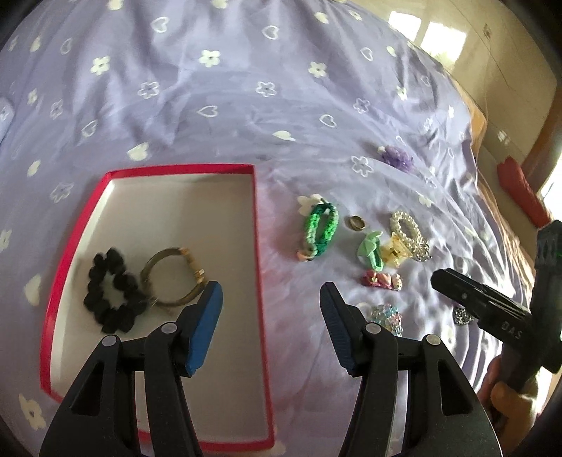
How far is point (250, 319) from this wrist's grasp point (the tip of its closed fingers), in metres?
0.06

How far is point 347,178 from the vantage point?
31.1 cm

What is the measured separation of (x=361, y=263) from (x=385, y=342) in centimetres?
17.9

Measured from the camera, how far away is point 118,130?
0.28 m

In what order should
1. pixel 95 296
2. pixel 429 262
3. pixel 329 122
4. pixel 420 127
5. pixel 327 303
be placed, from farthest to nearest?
pixel 420 127 → pixel 329 122 → pixel 429 262 → pixel 95 296 → pixel 327 303

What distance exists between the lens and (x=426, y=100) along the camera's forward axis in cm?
42.7

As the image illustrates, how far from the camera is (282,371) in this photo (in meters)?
0.15

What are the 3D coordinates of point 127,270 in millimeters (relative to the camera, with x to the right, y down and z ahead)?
(-143, 40, 180)

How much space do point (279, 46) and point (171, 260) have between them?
0.48m

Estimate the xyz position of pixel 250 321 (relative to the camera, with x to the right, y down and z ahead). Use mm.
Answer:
(-17, 77, 172)

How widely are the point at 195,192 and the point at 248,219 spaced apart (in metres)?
0.08

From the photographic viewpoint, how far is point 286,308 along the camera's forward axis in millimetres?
185

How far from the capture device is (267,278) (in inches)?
7.92

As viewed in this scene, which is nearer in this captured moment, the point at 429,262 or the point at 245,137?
the point at 429,262

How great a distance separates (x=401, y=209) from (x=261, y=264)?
9.68 inches

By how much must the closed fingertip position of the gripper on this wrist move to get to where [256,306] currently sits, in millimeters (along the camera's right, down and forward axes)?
(-12, 31, 51)

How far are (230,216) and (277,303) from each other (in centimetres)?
10.7

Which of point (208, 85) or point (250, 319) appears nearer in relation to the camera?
point (250, 319)

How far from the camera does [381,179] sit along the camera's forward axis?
1.081 ft

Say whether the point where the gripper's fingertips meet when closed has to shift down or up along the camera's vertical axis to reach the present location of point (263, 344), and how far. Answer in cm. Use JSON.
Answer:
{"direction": "down", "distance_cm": 4.6}

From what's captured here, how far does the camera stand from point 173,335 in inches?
2.75

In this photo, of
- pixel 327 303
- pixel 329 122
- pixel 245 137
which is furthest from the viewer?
pixel 329 122

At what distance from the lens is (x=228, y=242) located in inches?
8.56

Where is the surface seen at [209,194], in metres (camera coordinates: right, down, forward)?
(-0.073, -0.044, 0.251)

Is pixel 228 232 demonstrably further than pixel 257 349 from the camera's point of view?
Yes

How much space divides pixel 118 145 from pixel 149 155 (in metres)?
0.07

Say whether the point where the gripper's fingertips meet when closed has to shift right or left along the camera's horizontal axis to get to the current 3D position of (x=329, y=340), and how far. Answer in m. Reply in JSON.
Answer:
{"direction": "right", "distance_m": 0.053}
